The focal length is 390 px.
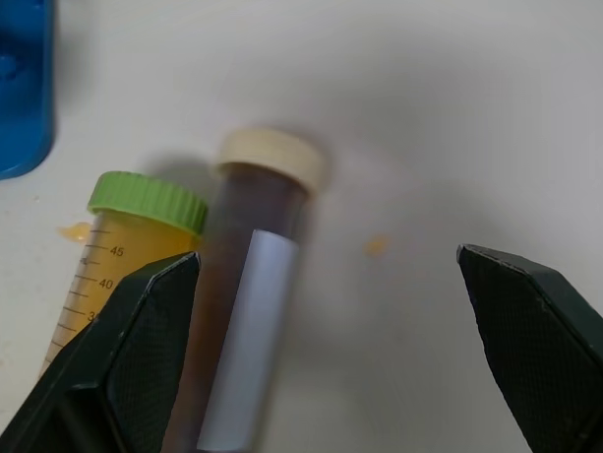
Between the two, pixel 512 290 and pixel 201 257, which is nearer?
pixel 512 290

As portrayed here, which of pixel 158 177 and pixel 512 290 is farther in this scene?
pixel 158 177

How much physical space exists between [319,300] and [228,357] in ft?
0.119

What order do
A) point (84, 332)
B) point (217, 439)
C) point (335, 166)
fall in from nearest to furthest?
point (84, 332) → point (217, 439) → point (335, 166)

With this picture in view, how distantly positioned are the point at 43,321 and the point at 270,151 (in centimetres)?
9.9

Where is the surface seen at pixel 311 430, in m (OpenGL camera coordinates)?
(0.003, -0.062, -0.118)

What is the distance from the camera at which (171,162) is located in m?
0.147

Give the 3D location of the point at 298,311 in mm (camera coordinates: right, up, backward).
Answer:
(-1, -28, -129)

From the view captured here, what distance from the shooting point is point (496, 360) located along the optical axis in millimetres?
83

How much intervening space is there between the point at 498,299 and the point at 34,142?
0.536 ft

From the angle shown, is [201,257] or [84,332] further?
[201,257]

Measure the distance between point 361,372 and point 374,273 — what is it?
0.032 m

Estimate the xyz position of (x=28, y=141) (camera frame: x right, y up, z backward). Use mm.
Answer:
(-104, 33, -144)

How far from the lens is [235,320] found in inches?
4.33

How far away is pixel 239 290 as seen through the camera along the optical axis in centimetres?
11.2

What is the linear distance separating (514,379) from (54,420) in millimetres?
80

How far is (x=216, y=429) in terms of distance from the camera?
10.3 cm

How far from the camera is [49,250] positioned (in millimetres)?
139

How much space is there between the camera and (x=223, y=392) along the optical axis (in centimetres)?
10.5

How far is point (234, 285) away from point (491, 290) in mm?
67

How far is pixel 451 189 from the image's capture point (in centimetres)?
14.0

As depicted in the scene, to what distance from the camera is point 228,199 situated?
0.122m

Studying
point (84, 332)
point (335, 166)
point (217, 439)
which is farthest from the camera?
point (335, 166)
